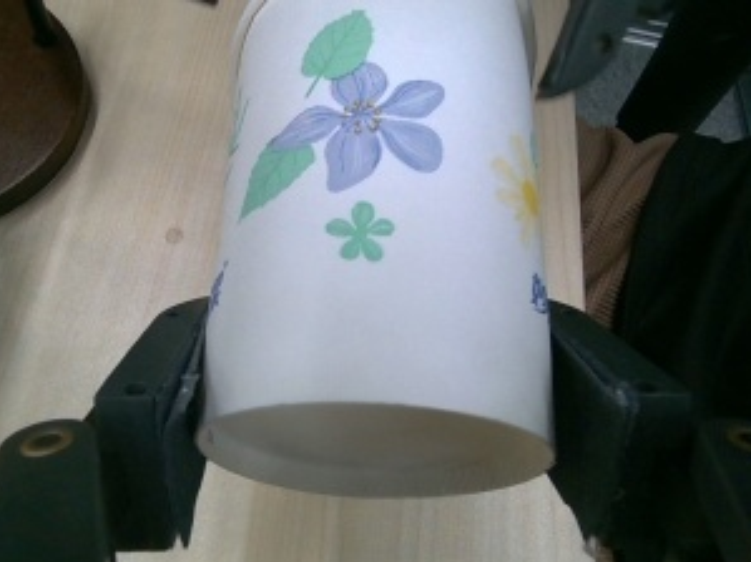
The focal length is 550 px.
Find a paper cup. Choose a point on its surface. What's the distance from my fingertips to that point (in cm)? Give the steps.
Where the fingertips would meet: at (360, 337), depth ~ 11.4 cm
Paper cup: at (378, 347), depth ~ 5.9 cm
Ahead = object depth - fingertip depth = 5.9 - 11.4 = -5.5 cm
Right of the fingertips ~ -0.3 cm
Down from the fingertips ~ -0.2 cm
Total distance = sqrt(ahead**2 + right**2 + down**2) = sqrt((-5.5)**2 + (-0.3)**2 + (-0.2)**2) = 5.5 cm
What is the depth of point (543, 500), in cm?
17.1
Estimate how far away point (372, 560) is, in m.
0.160
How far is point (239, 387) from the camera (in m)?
0.063
